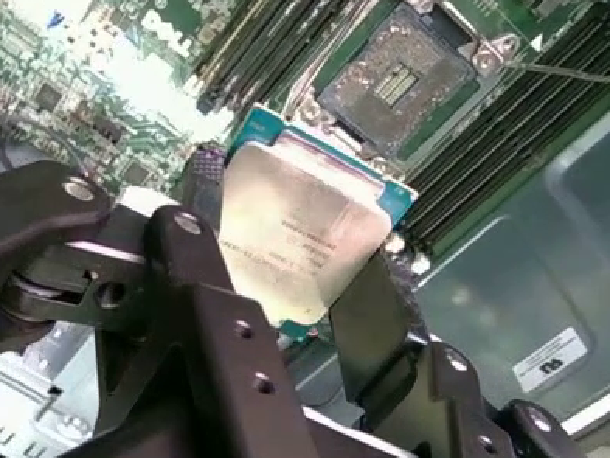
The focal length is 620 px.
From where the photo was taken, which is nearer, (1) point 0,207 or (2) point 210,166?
(1) point 0,207

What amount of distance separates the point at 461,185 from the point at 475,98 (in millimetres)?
46

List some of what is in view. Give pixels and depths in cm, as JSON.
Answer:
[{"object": "cpu", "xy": [306, 230], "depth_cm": 14.8}, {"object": "open socket", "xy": [407, 59], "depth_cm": 30.5}, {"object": "motherboard", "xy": [83, 59], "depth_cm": 29.9}]

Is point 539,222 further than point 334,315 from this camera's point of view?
Yes

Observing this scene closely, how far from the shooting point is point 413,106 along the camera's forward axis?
0.317m

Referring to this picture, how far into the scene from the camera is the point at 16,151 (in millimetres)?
329

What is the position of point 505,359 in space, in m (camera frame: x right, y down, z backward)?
(0.087, 0.058, -0.277)

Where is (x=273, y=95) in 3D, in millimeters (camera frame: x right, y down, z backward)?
(-16, -66, -311)

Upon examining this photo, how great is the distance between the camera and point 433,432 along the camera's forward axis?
98mm

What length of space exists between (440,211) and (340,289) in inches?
7.90

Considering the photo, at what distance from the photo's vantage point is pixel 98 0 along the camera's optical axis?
11.28 inches

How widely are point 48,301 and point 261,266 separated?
64 mm

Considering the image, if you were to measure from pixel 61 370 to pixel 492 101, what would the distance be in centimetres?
25.3

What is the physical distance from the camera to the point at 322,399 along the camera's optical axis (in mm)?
371

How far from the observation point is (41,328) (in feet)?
0.316

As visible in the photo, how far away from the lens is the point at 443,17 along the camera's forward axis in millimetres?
298

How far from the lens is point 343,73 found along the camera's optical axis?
30.7cm

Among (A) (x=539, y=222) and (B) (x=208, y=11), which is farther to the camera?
(A) (x=539, y=222)
